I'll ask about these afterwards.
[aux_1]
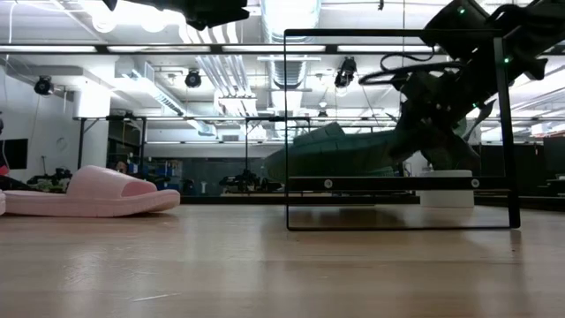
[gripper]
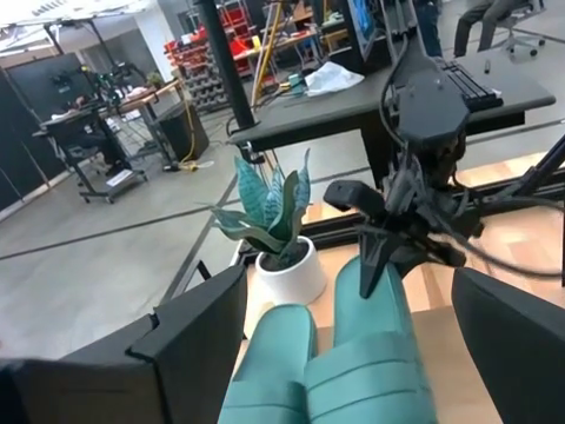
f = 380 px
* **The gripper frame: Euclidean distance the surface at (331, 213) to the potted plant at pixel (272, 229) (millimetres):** 280
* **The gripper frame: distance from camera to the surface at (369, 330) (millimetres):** 376
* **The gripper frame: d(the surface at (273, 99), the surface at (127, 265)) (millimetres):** 1909
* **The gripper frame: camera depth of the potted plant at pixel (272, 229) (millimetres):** 525
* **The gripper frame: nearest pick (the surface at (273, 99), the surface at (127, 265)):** surface at (273, 99)
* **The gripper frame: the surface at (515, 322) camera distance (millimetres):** 73
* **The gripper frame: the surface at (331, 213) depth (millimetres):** 780
